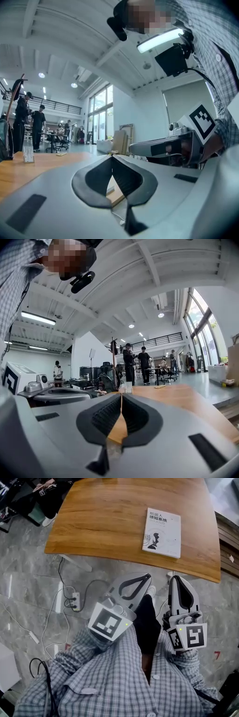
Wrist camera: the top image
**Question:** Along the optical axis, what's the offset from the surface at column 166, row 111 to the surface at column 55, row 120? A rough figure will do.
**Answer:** 2.1 meters

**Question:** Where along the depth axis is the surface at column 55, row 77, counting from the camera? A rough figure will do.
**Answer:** 3.5 meters

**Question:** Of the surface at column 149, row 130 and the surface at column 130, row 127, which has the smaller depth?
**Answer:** the surface at column 149, row 130

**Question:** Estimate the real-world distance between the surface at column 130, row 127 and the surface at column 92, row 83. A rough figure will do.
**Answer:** 4.0 meters

